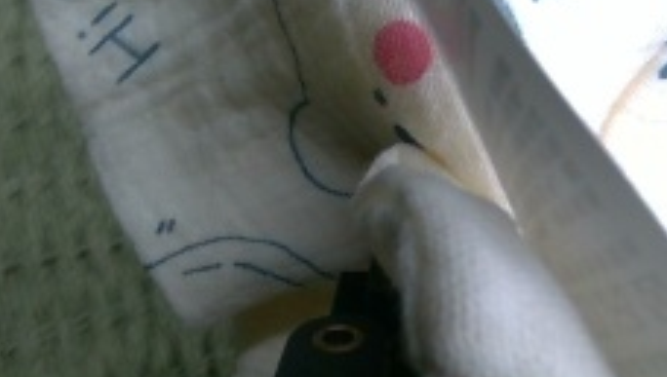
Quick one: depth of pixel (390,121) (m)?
0.090 meters
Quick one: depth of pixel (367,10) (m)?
0.086 meters
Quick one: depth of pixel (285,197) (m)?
0.110 meters
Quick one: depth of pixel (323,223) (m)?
0.110 meters
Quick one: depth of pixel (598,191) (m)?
0.069 meters
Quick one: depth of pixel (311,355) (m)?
0.075 meters
